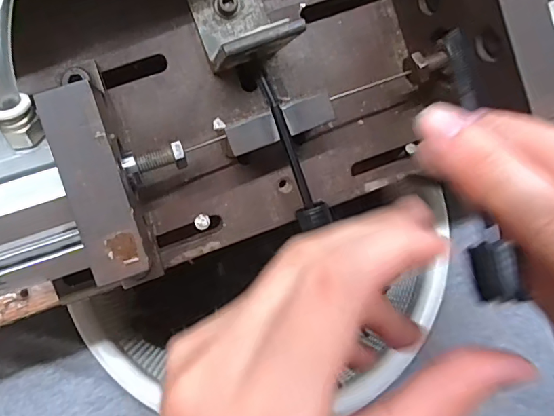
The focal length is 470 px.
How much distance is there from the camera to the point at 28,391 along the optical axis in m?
0.385

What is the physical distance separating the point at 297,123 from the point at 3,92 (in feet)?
0.392

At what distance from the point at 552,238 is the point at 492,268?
0.056 feet

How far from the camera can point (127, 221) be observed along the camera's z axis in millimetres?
161

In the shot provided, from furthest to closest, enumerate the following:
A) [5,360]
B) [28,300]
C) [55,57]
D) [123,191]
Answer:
[5,360] → [28,300] → [55,57] → [123,191]

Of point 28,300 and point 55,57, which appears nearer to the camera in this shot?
point 55,57

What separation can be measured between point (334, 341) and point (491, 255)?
0.187 ft

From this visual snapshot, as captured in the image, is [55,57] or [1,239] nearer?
[1,239]

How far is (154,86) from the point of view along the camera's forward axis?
22.2 cm

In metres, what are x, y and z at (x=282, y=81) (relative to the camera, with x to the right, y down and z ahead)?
(0.001, -0.066, 0.238)

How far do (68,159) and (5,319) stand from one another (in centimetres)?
13.3

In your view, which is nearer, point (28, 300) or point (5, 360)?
point (28, 300)

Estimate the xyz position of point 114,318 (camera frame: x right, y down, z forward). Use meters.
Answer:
(-0.149, 0.097, 0.423)

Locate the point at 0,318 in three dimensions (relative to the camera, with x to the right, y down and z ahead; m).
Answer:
(-0.145, 0.057, 0.237)

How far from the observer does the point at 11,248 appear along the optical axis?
0.175 metres

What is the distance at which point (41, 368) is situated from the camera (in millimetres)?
393

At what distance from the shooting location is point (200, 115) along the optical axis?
0.752 ft

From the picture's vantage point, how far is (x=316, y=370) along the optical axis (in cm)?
11.4

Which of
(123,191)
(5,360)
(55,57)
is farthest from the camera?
(5,360)

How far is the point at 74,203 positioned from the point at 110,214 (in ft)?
0.043

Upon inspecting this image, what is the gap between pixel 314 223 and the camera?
0.214 meters

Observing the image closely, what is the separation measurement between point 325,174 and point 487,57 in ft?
0.296

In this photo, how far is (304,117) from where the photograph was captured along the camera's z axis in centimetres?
21.0
